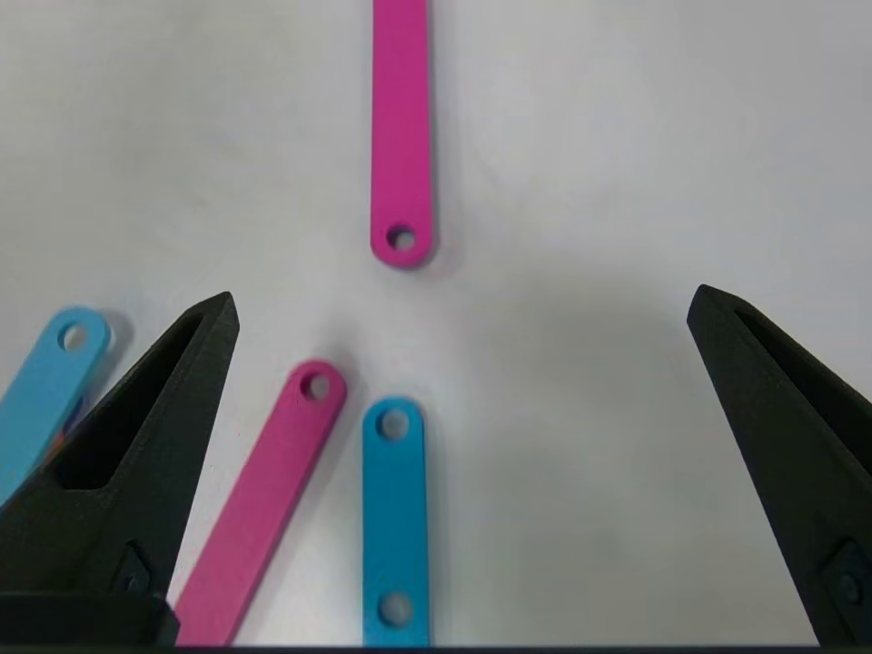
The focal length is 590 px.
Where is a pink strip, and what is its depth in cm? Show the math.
Pixel: (299, 425)
Edge pixels: (230, 493), (288, 520)
Apparent span = √((288 - 230)² + (520 - 493)²) = 64 px
Physical span ≈ 1.9 cm
Depth = focal length · physical span / apparent span = 590 · 1.9 / 64 = 17.5 cm
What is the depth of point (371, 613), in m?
0.16
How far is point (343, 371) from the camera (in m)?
0.19
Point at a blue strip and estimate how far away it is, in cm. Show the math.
Pixel: (396, 575)
Edge pixels: (364, 522), (426, 521)
Apparent span = √((426 - 364)² + (522 - 521)²) = 62 px
Physical span ≈ 1.8 cm
Depth = focal length · physical span / apparent span = 590 · 1.8 / 62 = 17.1 cm
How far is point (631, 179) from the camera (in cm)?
21.0
